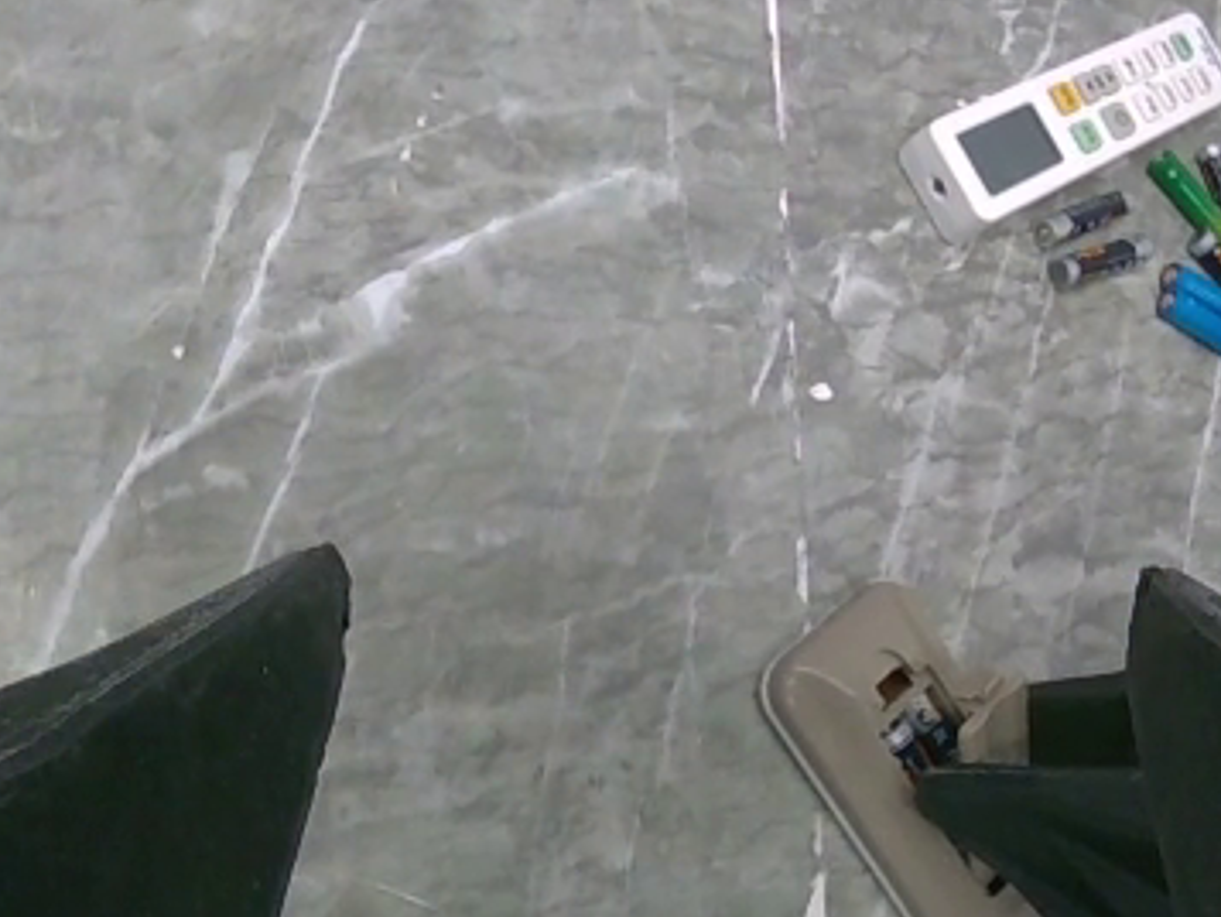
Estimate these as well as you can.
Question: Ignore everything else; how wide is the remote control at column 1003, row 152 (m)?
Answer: 0.036 m

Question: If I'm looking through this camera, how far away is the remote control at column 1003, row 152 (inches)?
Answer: 16.1 in

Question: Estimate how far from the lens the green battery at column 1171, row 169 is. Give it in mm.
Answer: 467 mm

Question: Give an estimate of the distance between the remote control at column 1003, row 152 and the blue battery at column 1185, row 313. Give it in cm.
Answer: 9.1 cm

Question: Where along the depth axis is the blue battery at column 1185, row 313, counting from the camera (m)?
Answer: 0.450 m

